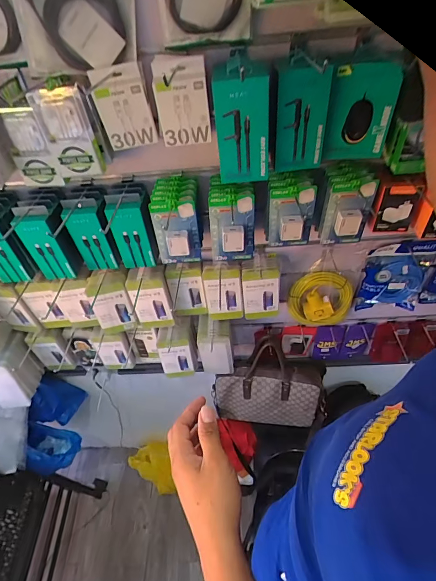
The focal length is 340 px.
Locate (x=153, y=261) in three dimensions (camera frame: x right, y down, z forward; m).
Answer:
(-0.144, -0.064, 0.753)

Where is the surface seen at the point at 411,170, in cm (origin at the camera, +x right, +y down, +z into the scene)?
(33.8, -21.0, 59.2)

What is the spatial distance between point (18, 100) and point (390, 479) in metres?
0.668

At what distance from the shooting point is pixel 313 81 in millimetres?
500

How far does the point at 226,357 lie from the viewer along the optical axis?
0.968 m

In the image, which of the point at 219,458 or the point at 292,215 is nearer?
the point at 219,458

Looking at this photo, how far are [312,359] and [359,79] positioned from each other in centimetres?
85.3

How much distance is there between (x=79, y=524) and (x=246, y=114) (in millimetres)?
1863

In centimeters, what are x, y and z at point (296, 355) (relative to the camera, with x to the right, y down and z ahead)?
(26.2, 21.6, 113.2)

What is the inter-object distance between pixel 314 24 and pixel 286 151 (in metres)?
0.176

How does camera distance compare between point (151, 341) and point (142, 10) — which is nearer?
point (142, 10)

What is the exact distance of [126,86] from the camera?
0.521 meters

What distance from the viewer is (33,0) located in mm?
452

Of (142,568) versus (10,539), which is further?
(142,568)

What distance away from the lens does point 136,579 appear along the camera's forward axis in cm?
148.2

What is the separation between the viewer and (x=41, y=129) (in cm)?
56.9

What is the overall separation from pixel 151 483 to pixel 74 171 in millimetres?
1627

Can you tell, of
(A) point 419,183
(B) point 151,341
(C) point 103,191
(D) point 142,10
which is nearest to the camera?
(D) point 142,10

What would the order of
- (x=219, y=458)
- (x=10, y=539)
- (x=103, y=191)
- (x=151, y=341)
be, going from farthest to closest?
(x=10, y=539), (x=151, y=341), (x=103, y=191), (x=219, y=458)

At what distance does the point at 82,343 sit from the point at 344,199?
0.809 meters

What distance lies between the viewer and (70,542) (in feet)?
5.057

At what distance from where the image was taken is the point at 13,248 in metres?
0.697

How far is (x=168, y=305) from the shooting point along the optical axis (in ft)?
2.842
